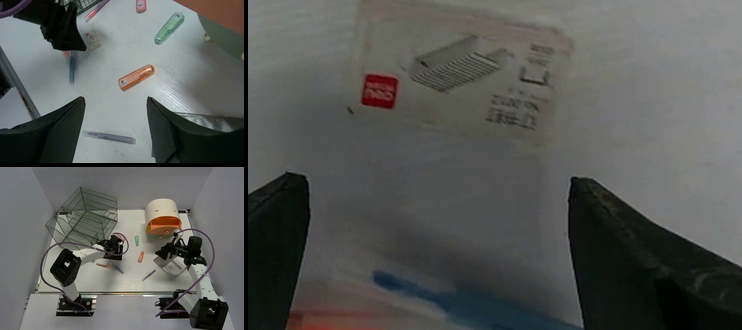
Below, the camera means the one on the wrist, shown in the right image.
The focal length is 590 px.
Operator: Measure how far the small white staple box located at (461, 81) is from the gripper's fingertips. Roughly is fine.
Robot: Estimated at 1 in.
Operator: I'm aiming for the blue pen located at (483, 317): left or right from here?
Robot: It's right for the blue pen located at (483, 317).
